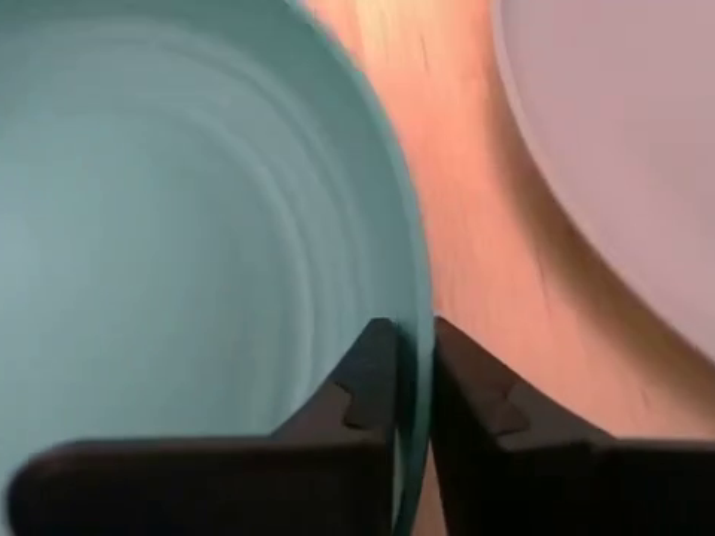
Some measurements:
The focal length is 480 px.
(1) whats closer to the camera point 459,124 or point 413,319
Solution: point 413,319
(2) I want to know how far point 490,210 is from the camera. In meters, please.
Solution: 0.133
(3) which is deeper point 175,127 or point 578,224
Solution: point 175,127
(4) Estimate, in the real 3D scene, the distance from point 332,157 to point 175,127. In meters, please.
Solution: 0.059
